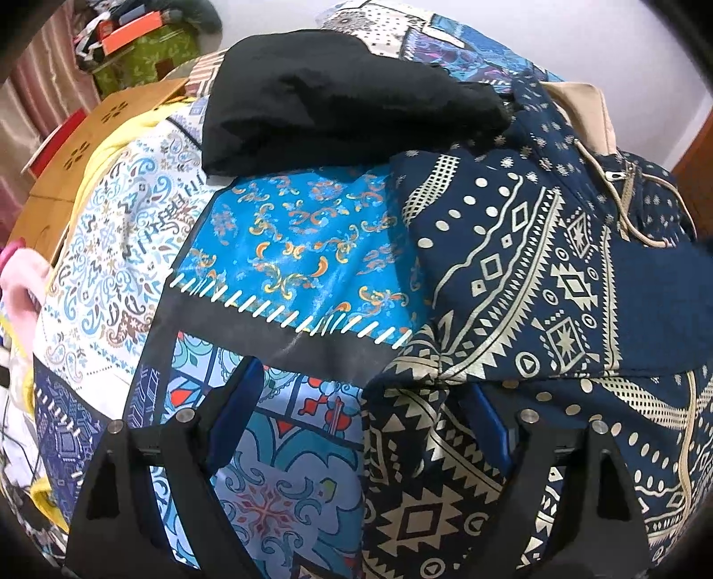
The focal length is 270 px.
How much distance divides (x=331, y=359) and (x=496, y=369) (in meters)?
0.089

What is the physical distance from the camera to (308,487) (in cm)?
11.5

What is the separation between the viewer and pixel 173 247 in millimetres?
175

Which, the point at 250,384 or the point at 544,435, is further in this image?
the point at 250,384

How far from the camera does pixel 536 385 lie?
0.095 m

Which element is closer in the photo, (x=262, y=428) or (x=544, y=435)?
(x=544, y=435)

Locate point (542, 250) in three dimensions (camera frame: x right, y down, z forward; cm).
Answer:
(12.0, -2.4, 14.6)

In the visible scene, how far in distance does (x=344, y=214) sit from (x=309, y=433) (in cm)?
15.3

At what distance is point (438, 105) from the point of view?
0.158 metres

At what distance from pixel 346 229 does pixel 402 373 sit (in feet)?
0.414

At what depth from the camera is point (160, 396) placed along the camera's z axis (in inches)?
5.70

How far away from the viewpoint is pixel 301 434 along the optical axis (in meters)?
0.130

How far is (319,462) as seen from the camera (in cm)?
11.9

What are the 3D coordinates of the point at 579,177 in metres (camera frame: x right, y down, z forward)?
(0.197, -0.097, 0.168)

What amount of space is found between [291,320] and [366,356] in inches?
2.16

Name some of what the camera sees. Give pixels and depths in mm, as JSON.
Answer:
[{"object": "black folded garment", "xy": [339, 98], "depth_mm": 160}, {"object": "navy patterned hoodie", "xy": [526, 285], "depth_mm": 129}]

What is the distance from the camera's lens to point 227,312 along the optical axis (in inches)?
6.50

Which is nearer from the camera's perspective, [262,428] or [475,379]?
[475,379]
